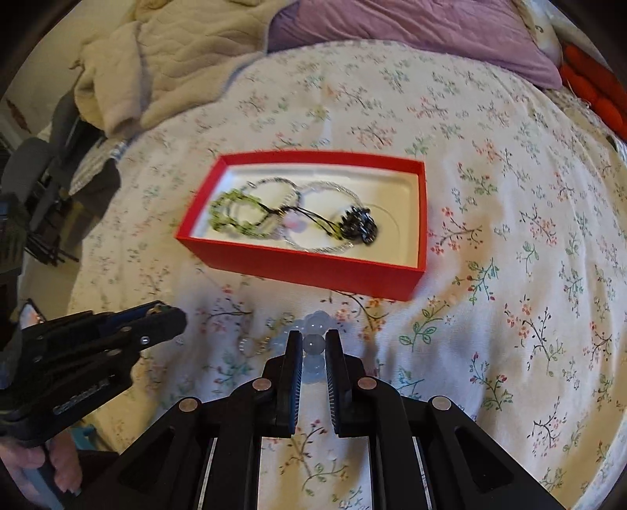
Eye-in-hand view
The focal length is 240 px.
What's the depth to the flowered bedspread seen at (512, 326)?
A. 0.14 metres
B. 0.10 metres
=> A.
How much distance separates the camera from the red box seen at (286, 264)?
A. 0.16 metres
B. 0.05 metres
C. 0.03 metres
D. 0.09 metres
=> A.
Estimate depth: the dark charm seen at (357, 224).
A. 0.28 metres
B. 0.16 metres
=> B.
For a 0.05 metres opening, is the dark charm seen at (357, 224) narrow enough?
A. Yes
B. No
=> A.
